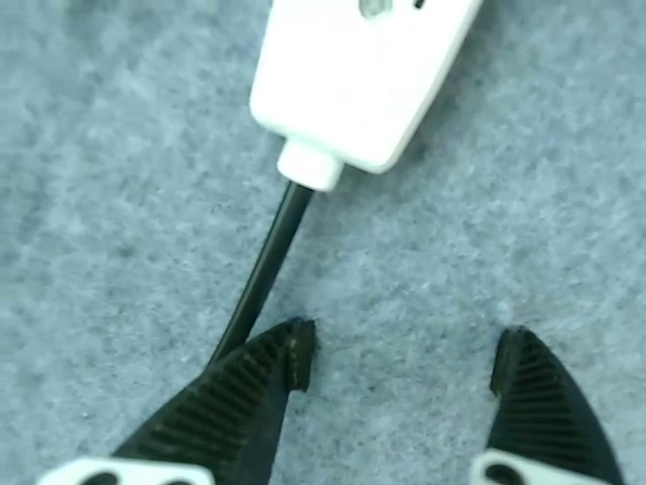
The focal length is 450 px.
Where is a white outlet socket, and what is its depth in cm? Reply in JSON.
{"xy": [358, 76], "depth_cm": 10.0}
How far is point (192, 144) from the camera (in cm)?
13.4
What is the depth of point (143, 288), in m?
0.150
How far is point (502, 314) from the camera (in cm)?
14.6
